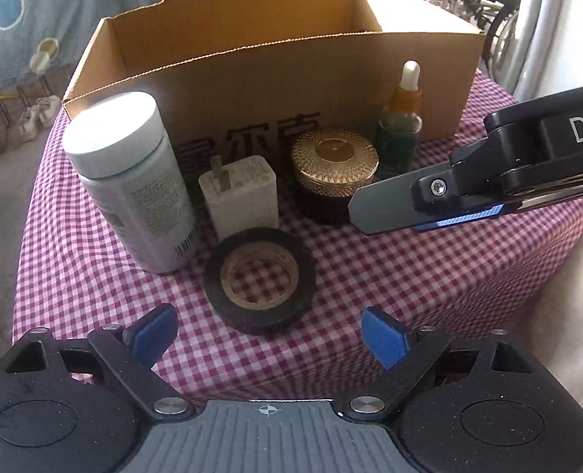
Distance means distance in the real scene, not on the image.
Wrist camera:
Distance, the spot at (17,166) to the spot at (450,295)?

The distance from the spot at (17,166) to the spot at (450,295) is 56.9 inches.

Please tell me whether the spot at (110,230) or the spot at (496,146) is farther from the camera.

Of the pair the spot at (110,230) and the spot at (496,146), the one farther out is the spot at (110,230).

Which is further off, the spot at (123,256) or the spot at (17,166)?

Between the spot at (123,256) and the spot at (17,166), the one lying at greater depth is the spot at (17,166).

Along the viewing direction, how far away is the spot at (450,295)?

The camera sees the spot at (450,295) at a depth of 7.3 inches.

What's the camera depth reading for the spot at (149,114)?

The spot at (149,114) sits 5.0 inches from the camera.

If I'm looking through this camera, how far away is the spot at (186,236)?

The camera is separated from the spot at (186,236) by 7.3 inches.

